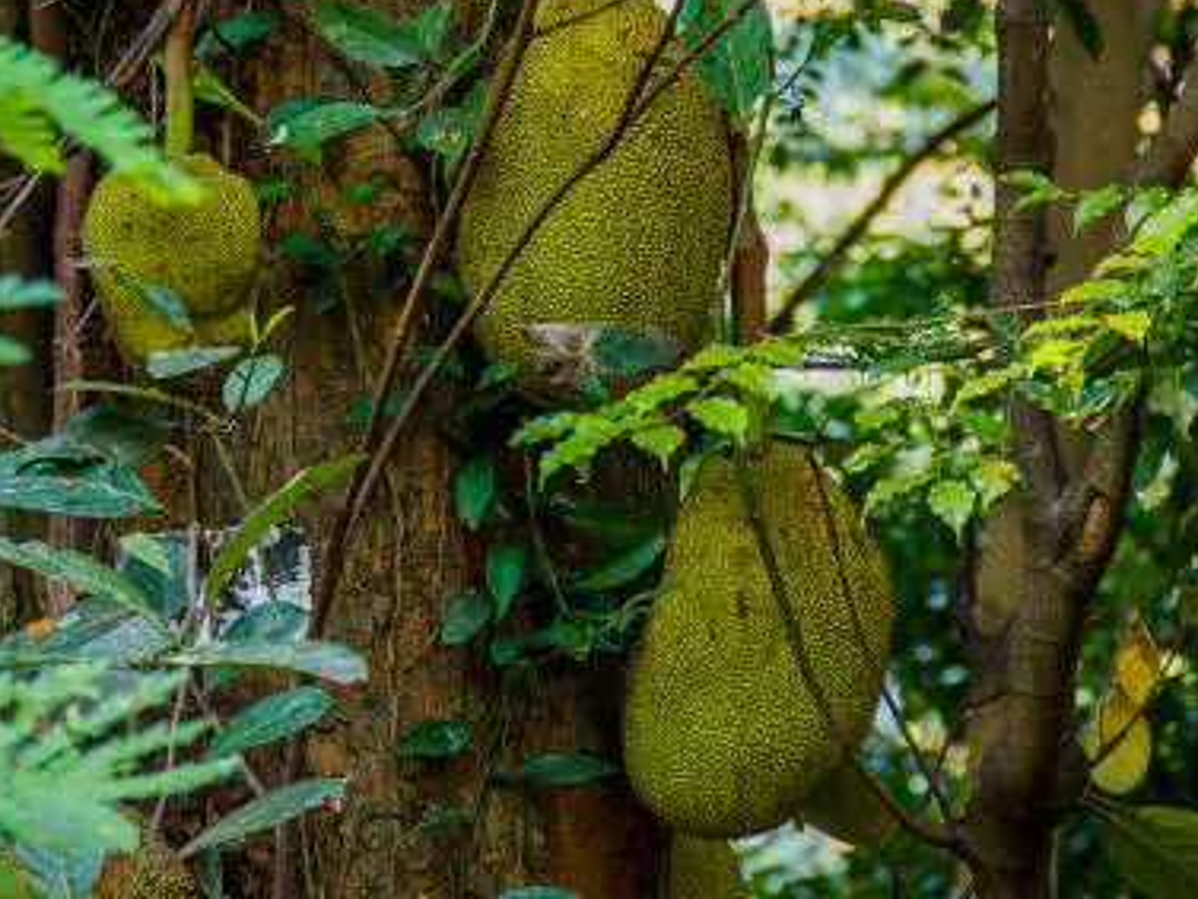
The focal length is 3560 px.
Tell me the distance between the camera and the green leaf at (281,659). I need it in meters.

about 2.84 m

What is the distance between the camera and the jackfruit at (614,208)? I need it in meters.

about 3.72 m

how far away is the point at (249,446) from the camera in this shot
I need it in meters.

about 3.81 m

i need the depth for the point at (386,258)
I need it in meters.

about 3.84 m

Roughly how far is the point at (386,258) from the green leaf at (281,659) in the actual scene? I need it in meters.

about 1.05 m

